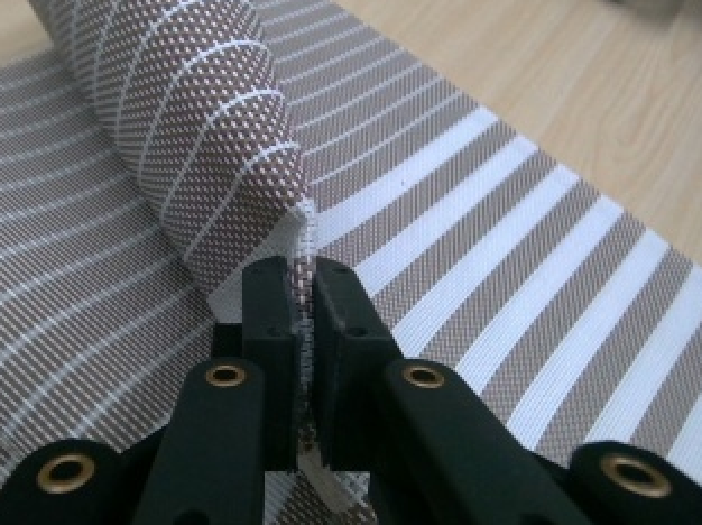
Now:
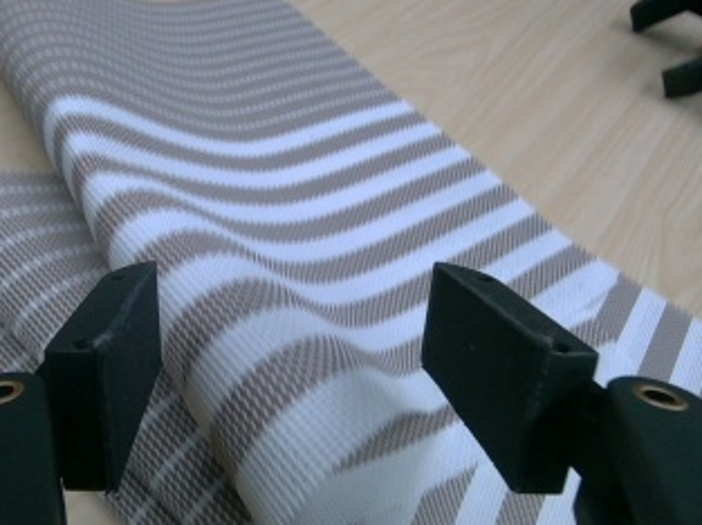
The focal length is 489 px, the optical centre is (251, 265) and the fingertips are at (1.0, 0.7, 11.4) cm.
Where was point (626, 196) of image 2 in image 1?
[563, 103]
